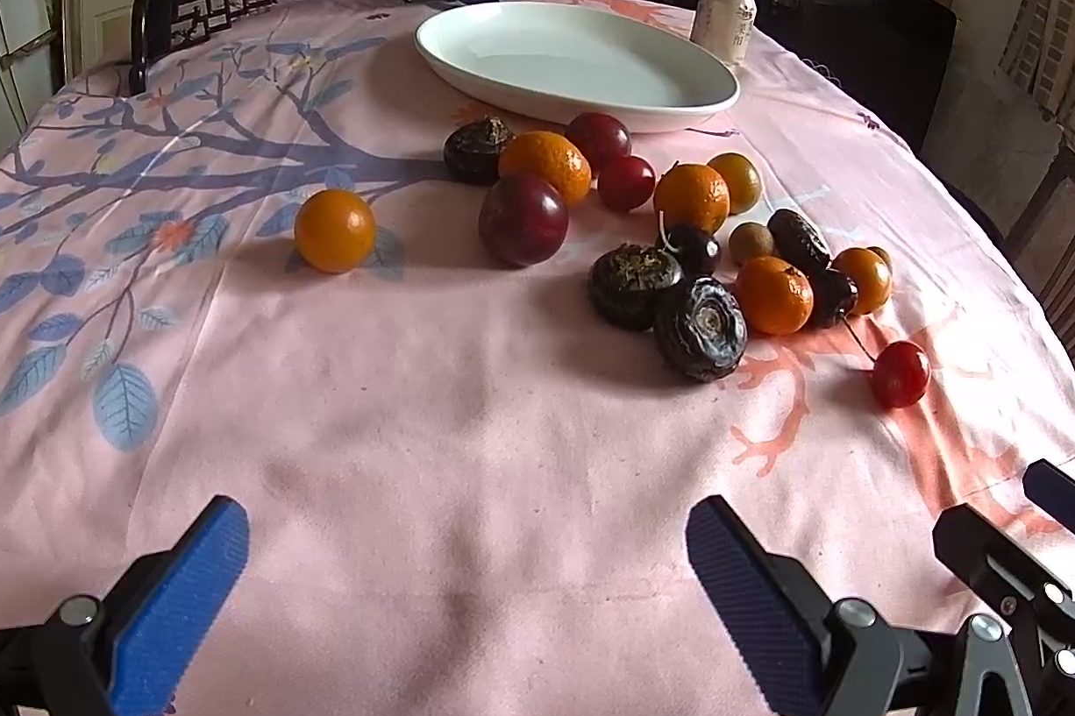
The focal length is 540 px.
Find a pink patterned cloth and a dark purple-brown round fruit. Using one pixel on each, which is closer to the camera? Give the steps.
Pink patterned cloth: pixel (466, 696), depth ~ 12.3 cm
Dark purple-brown round fruit: pixel (520, 214), depth ~ 21.9 cm
Depths: 12.3 < 21.9
Closer: pink patterned cloth
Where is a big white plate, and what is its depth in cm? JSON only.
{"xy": [535, 60], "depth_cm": 40.6}
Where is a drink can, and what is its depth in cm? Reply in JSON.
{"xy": [725, 20], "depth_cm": 44.3}
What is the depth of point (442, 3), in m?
0.54
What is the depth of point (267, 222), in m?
0.26
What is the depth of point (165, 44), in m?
0.43
